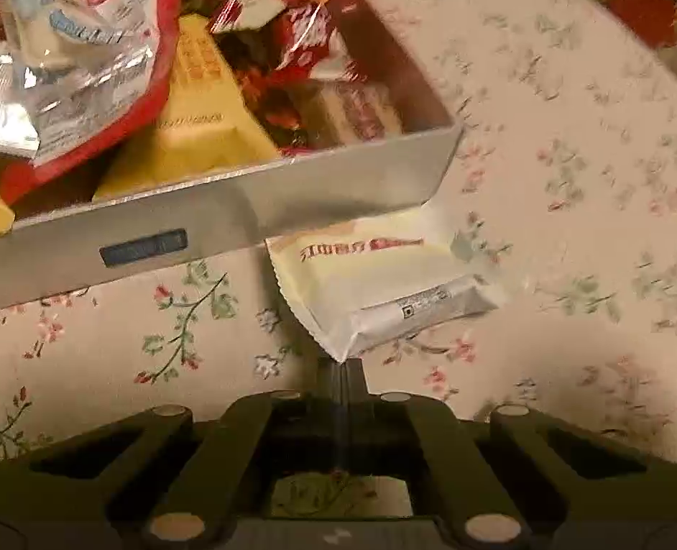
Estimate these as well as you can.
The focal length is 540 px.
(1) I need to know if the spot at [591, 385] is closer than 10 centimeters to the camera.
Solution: no
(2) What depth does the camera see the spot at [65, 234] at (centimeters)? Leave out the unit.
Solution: 15.8
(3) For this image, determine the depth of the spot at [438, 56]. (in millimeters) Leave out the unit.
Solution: 295
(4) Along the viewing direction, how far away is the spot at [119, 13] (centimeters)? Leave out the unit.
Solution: 20.2
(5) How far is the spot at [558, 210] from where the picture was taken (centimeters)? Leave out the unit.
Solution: 24.5
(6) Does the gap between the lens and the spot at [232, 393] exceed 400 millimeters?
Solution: no
